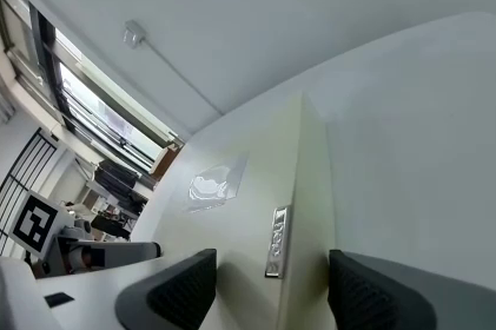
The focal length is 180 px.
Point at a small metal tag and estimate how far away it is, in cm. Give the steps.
Location: (277, 239)
Opposite edges: (274, 277), (281, 206)
Span in the image = √((281 − 274)² + (277 − 206)²) = 71 px
True span ≈ 3.8 cm
Depth = focal length × true span ÷ span in the image = 180 × 3.8 ÷ 71 = 9.6 cm
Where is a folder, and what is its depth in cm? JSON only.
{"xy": [245, 203], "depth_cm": 11.5}
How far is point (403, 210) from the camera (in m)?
0.113
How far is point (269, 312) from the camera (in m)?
0.069
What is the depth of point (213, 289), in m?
0.089
